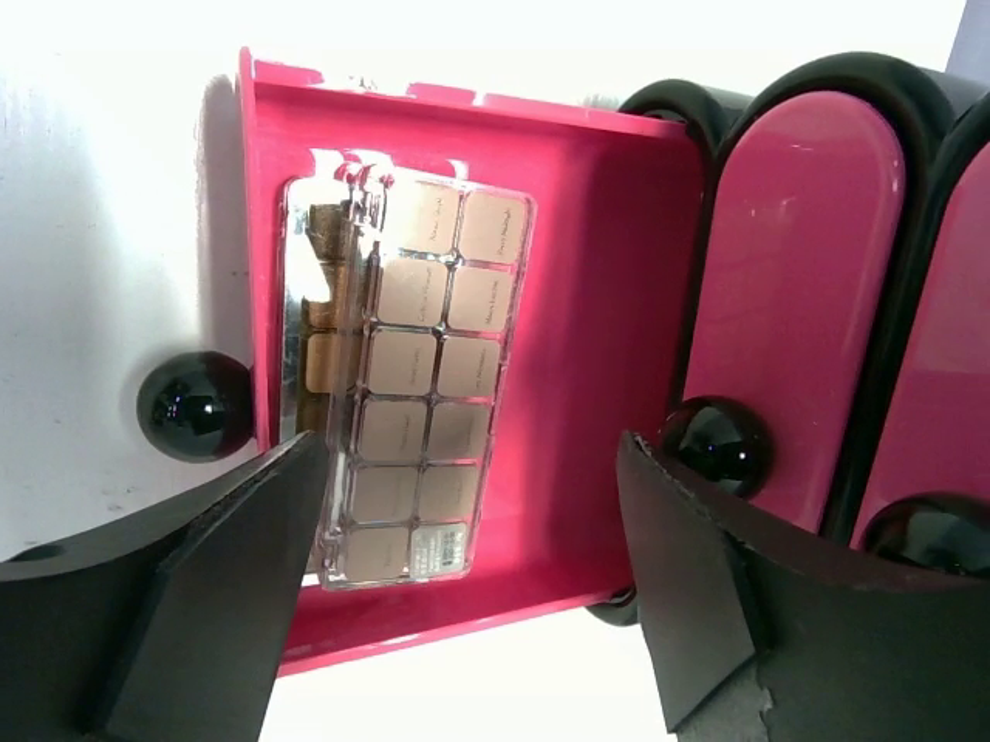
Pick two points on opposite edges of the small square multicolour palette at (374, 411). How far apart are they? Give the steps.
Real size ≈ 12.4 cm
Endpoints: (344, 586), (416, 170)
Apparent size = sqrt((416 - 344)^2 + (586 - 170)^2) = 422 px
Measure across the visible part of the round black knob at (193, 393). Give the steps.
Real size ≈ 2.8 cm
Endpoints: (192, 353), (197, 461)
Apparent size = sqrt((197 - 192)^2 + (461 - 353)^2) = 108 px
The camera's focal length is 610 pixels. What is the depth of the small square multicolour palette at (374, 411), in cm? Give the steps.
Depth = focal length * real size / apparent size = 610 * 12.4 / 422 = 17.9 cm
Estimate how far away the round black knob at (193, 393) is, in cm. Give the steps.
Depth = focal length * real size / apparent size = 610 * 2.8 / 108 = 15.8 cm
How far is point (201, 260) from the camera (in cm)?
17.2
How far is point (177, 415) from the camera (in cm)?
15.0
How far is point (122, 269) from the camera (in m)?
0.163
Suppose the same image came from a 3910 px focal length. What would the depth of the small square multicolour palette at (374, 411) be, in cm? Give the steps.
Depth = focal length * real size / apparent size = 3910 * 12.4 / 422 = 114.9 cm
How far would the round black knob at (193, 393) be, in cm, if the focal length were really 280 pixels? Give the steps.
Depth = focal length * real size / apparent size = 280 * 2.8 / 108 = 7.3 cm
